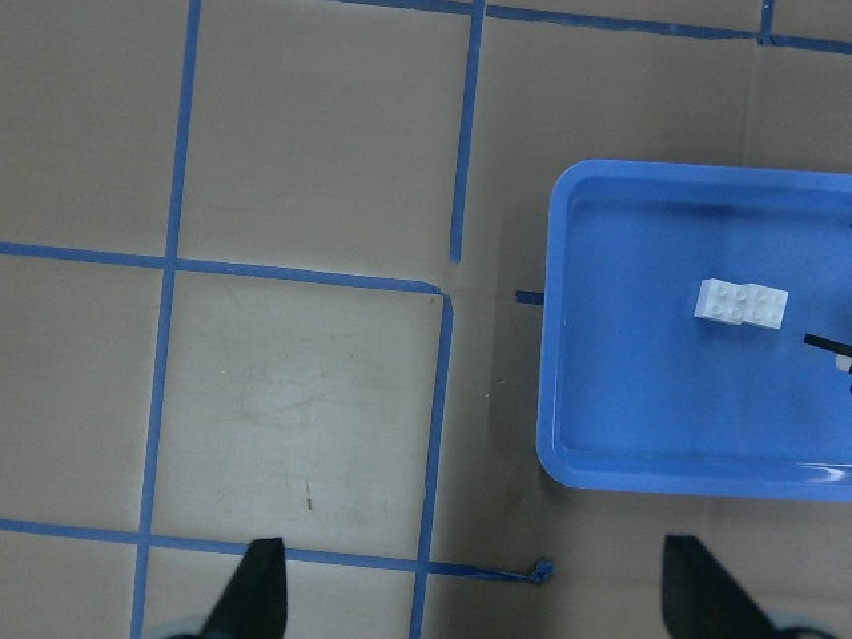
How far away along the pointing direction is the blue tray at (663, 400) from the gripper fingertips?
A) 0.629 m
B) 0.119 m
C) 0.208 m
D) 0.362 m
D)
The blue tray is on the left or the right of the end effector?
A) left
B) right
B)
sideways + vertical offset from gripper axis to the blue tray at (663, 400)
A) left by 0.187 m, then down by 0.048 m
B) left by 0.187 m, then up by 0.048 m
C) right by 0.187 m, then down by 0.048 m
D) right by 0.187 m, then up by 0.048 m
C)
